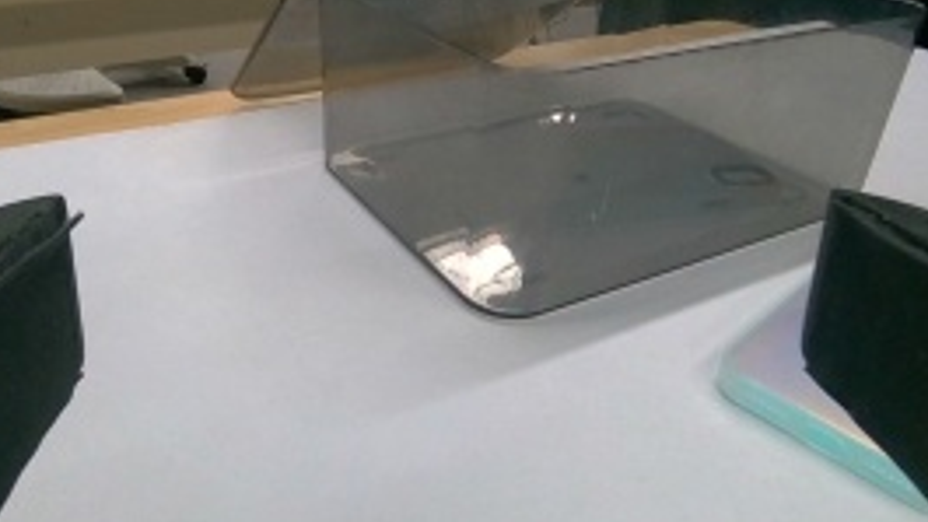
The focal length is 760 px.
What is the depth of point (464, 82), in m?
0.256
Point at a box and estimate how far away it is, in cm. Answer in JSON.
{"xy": [611, 106], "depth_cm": 25.5}
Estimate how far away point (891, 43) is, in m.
0.315
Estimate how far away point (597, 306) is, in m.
0.292
